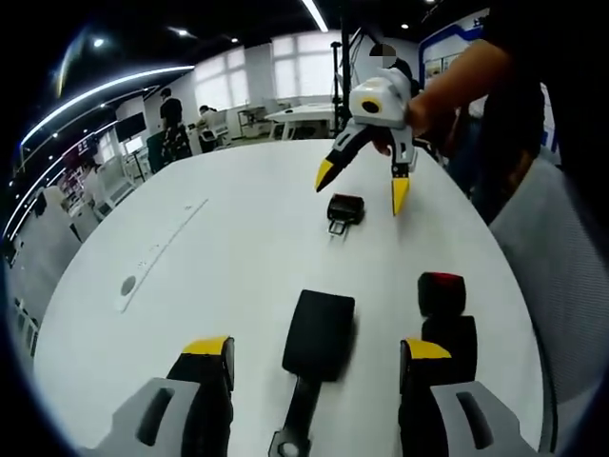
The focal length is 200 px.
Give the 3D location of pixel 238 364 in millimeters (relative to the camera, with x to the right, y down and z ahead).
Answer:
(-71, 109, 152)

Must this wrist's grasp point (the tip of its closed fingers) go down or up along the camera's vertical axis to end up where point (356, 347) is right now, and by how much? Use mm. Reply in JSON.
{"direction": "down", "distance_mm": 32}

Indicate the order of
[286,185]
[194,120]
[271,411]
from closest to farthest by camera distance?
[271,411]
[286,185]
[194,120]

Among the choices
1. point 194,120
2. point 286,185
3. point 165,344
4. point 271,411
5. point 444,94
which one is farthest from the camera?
point 194,120

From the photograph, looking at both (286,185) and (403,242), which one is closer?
(403,242)

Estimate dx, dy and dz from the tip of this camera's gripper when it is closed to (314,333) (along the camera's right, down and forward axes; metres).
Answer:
(-0.004, 0.010, 0.031)

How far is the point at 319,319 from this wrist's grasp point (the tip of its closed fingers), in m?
0.039

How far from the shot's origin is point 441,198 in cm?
33.4

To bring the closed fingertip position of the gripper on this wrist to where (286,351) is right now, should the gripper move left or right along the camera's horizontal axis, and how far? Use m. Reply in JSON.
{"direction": "left", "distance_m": 0.026}

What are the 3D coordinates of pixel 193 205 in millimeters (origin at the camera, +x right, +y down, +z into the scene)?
(-271, -90, 384)

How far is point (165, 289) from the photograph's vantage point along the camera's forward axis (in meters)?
0.216

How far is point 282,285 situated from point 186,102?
17.331 feet

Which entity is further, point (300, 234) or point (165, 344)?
point (300, 234)

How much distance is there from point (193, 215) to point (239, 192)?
0.108 metres

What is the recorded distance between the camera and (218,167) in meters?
0.556

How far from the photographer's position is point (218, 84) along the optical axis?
2.871 metres

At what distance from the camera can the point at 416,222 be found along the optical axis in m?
0.282

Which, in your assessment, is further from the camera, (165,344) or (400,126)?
(400,126)

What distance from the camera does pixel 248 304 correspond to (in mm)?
201

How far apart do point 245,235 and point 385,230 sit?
0.203m

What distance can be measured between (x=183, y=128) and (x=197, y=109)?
1.988 m

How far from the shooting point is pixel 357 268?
0.749ft

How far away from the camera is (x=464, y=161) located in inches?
27.83

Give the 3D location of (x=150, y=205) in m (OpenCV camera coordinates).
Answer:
(-0.479, -0.117, 0.433)

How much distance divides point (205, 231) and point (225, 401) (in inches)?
11.60

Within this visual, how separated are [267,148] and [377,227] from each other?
1.799 ft

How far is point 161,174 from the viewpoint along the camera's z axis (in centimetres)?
66.3
